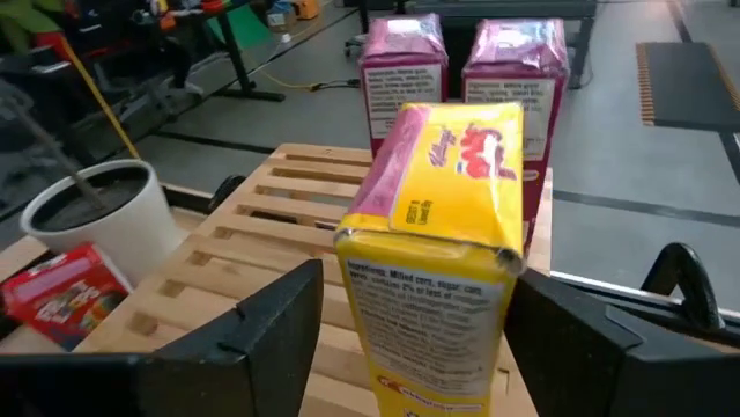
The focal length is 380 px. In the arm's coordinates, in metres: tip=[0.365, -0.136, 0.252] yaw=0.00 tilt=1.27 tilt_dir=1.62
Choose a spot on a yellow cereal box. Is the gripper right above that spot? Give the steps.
Yellow cereal box: pixel (445, 243)
Going straight down, the gripper lands at: (414, 273)
Offset right in the image ≈ 0.008 m
Offset up in the image ≈ -0.015 m (as if seen from straight overhead; perspective puts the point's pixel above the landing spot)
Image right, in the arm's axes = (cos(yaw), sin(yaw)) = (cos(0.00), sin(0.00)) = (1.000, 0.000)
Image up, in the arm's axes = (-sin(yaw), cos(yaw)) = (0.000, 1.000)
Move = offset right × image right + offset up × image up = 0.008 × (1.000, 0.000) + (-0.015) × (0.000, 1.000) = (0.008, -0.015) m
New position = tip + move = (0.365, -0.136) + (0.008, -0.015) = (0.373, -0.151) m
Length of the move = √(0.008² + (-0.015)²) = 0.017 m
Lined up (within 0.02 m)? 0.017 < 0.02, so yes
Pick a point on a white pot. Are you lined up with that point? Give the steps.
White pot: pixel (93, 219)
Going straight down, the gripper lands at: (414, 273)
Offset right in the image ≈ -0.337 m
Offset up in the image ≈ 0.229 m
Image right, in the arm's axes = (cos(yaw), sin(yaw)) = (cos(0.00), sin(0.00)) = (1.000, 0.000)
Image up, in the arm's axes = (-sin(yaw), cos(yaw)) = (0.000, 1.000)
Move = offset right × image right + offset up × image up = -0.337 × (1.000, 0.000) + 0.229 × (0.000, 1.000) = (-0.337, 0.229) m
New position = tip + move = (0.365, -0.136) + (-0.337, 0.229) = (0.028, 0.093) m
Length of the move = √((-0.337)² + 0.229²) = 0.407 m
Lined up (within 0.02 m)? 0.407 ≥ 0.02, so no
